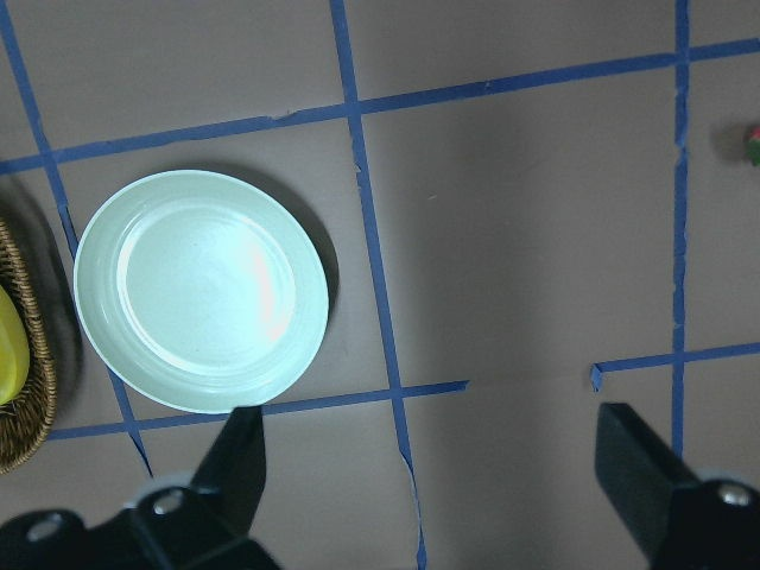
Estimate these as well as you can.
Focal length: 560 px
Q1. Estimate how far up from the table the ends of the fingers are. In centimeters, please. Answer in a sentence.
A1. The tips are 28.9 cm up.

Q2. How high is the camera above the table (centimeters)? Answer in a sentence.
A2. It's 42.9 cm up.

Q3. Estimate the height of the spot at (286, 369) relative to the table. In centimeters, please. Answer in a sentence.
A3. Its height is 1.9 cm.

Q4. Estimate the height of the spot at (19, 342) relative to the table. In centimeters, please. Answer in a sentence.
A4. It's 3.2 cm up.

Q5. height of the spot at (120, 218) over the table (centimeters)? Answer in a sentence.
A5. It's 1.8 cm up.

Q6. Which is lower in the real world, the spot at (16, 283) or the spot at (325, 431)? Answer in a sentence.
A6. It's the spot at (325, 431).

